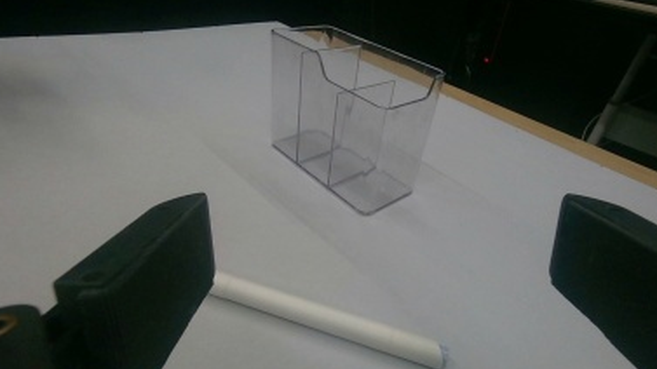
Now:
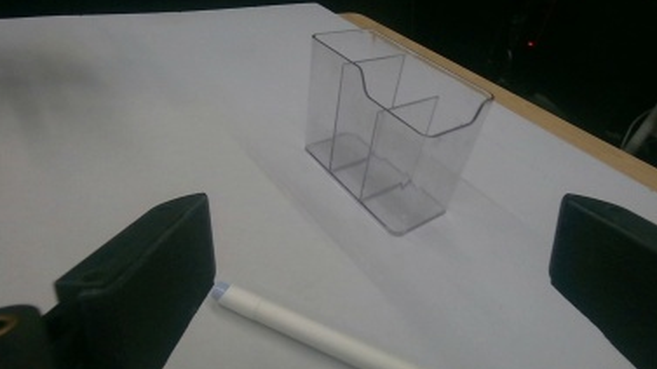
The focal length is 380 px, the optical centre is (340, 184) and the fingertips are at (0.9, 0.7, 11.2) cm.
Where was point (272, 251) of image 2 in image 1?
[244, 237]
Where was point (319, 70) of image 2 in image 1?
[280, 62]
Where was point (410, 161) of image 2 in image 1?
[373, 149]
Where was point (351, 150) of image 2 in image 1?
[316, 144]
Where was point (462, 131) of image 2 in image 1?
[418, 106]
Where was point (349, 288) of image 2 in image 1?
[322, 264]
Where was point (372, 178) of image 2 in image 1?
[337, 166]
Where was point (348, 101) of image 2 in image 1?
[309, 89]
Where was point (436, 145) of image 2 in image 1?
[394, 117]
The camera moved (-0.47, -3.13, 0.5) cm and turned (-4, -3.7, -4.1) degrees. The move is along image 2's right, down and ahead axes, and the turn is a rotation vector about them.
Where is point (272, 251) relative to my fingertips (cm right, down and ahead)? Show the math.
Match in image 1: (244, 237)
Lens distortion: small
Corrected for the turn = (244, 237) rotated by (4, 3.7, 4.1) degrees = (268, 204)
Parallax in y = 204 − 251 = -47 px
Pixels from centre = 204 − 184 = 20 px
Depth = (focal length × move down − pixels from centre × move ahead) ÷ parallax = (380 × (-3.13) − 20 × 0.5) ÷ (-47) = (-1189.4 − 10) ÷ (-47) = -1199.4 ÷ (-47) = 25.5 cm
Right of the camera = (x − centre x) × depth ÷ focal length = (272 − 340) × 25.5 ÷ 380 = -4.6 cm
Down from the camera = (y − centre y) × depth ÷ focal length = (251 − 184) × 25.5 ÷ 380 = 4.5 cm
Offset = (right, down, depth) − fingertips = (-4.6, 4.5, 25.5) − (0.9, 0.7, 11.2) = (-5.5, 3.8, 14.3) cm
Is that point where the fingertips would close? no
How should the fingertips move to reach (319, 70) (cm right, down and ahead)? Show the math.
Match in image 1: (280, 62)
Lens distortion: small
Corrected for the turn = (280, 62) rotated by (4, 3.7, 4.1) degrees = (314, 30)
Parallax in y = 30 − 70 = -40 px
Pixels from centre = 30 − 184 = -154 px
Depth = (focal length × move down − pixels from centre × move ahead) ÷ parallax = (380 × (-3.13) − (-154) × 0.5) ÷ (-40) = (-1189.4 − (-77)) ÷ (-40) = -1112.4 ÷ (-40) = 27.8 cm
Right of the camera = (x − centre x) × depth ÷ focal length = (319 − 340) × 27.8 ÷ 380 = -1.5 cm
Down from the camera = (y − centre y) × depth ÷ focal length = (70 − 184) × 27.8 ÷ 380 = -8.3 cm
Offset = (right, down, depth) − fingertips = (-1.5, -8.3, 27.8) − (0.9, 0.7, 11.2) = (-2.4, -9.0, 16.6) cm
Is that point where the fingertips would close? no
